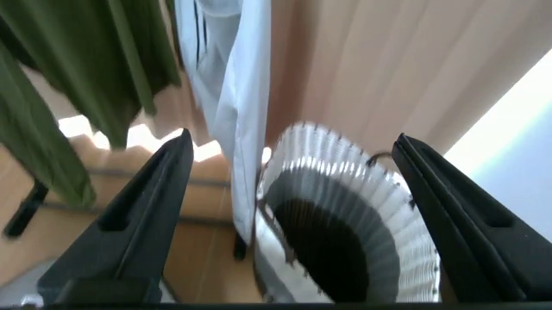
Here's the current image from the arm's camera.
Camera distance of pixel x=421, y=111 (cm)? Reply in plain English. Roughly 102.2 cm.
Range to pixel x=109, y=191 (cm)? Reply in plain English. The depth is 96.8 cm.
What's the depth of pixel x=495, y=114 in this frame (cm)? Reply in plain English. It's 88.6 cm away.
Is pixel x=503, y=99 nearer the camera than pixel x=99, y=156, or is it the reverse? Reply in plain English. Pixel x=503, y=99 is closest.
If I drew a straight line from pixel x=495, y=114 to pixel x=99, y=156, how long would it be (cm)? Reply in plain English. It's about 136.7 cm.
